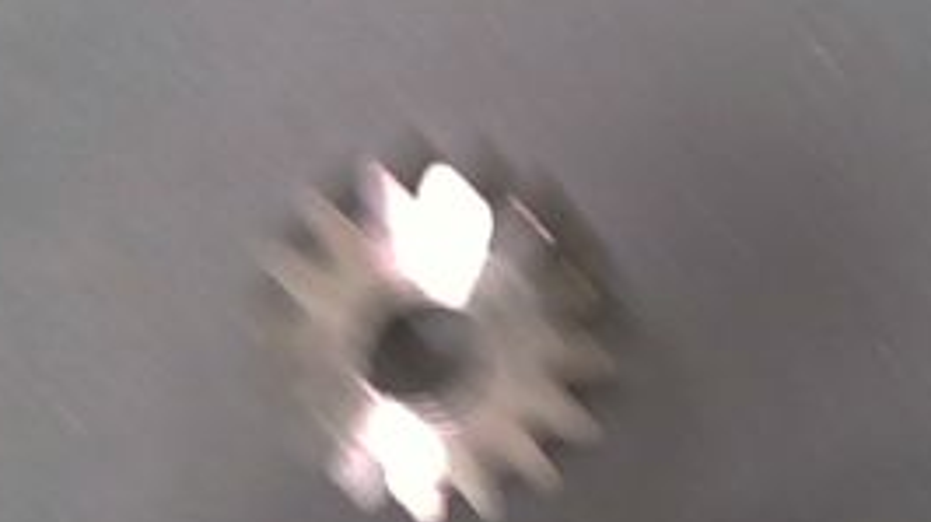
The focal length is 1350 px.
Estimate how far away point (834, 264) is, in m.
0.163
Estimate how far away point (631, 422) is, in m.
0.174
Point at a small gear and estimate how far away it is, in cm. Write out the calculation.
Location: (435, 320)
Opposite edges: (373, 161), (507, 481)
Apparent size = √((507 - 373)² + (481 - 161)²) = 347 px
Actual size ≈ 4.2 cm
Depth = focal length × actual size / apparent size = 1350 × 4.2 / 347 = 16.3 cm
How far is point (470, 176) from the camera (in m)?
0.162
